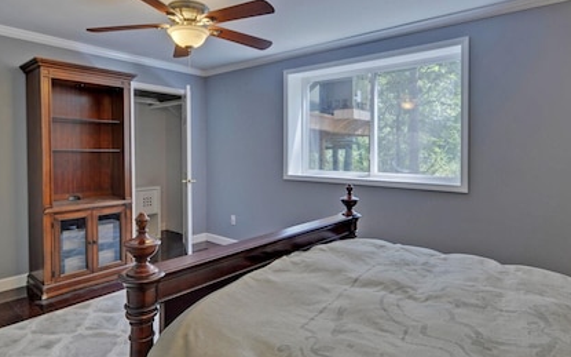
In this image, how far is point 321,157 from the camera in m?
4.56

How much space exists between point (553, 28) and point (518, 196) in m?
1.24

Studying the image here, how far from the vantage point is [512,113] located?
3156mm

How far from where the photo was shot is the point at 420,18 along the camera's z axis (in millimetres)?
3424

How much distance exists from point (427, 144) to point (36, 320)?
3565 mm

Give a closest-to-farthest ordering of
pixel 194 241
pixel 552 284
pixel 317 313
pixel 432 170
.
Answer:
pixel 317 313 → pixel 552 284 → pixel 432 170 → pixel 194 241

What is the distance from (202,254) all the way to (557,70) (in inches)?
114

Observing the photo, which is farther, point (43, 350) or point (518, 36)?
point (518, 36)

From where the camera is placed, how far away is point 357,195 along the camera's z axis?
4.04 m

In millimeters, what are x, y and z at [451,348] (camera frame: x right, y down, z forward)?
(455, 465, 1087)

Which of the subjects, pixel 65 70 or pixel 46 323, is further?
pixel 65 70

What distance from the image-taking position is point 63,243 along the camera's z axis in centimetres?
358

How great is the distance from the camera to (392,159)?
395 cm

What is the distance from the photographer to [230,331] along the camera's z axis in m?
1.16

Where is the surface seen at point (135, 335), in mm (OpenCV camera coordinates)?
(-508, 531, 1309)

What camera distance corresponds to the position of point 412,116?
3.81 metres

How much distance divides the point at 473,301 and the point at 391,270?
378 millimetres

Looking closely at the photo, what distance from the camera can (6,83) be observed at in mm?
3611

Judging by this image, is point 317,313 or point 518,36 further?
point 518,36

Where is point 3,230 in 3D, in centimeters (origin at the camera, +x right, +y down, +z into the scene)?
(-261, 49, 358)

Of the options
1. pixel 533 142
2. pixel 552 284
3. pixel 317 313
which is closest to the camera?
pixel 317 313

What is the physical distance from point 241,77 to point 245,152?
36.9 inches

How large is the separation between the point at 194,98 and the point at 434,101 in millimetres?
3092
